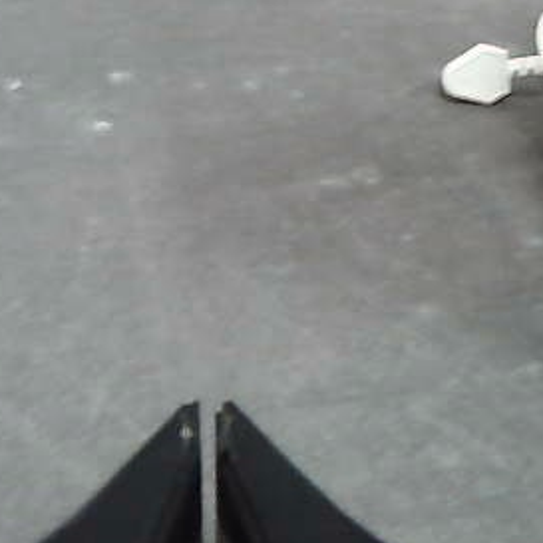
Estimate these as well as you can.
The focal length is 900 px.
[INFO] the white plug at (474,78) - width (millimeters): 39
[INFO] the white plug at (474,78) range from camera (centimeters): 52
